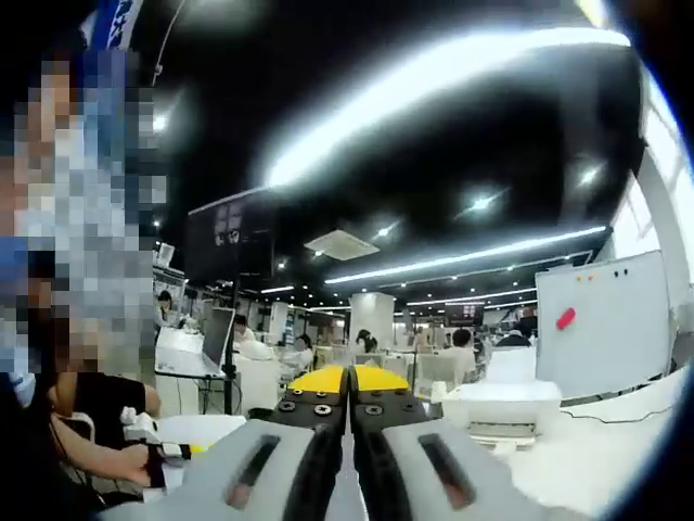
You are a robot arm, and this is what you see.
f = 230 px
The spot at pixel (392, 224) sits 328 cm from the camera.
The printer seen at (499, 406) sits 49 cm from the camera.
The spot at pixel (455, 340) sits 218 cm from the camera.
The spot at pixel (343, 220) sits 329 cm from the camera.
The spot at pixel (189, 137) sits 180 cm from the camera.
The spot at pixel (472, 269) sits 455 cm from the camera.
